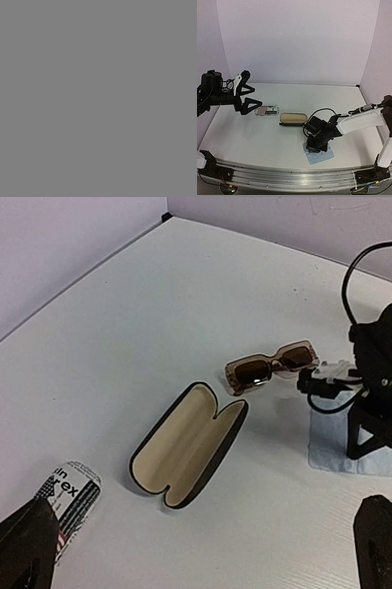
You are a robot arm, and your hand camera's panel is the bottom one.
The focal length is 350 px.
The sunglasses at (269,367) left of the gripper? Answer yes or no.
No

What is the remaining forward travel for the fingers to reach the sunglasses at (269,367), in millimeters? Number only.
381

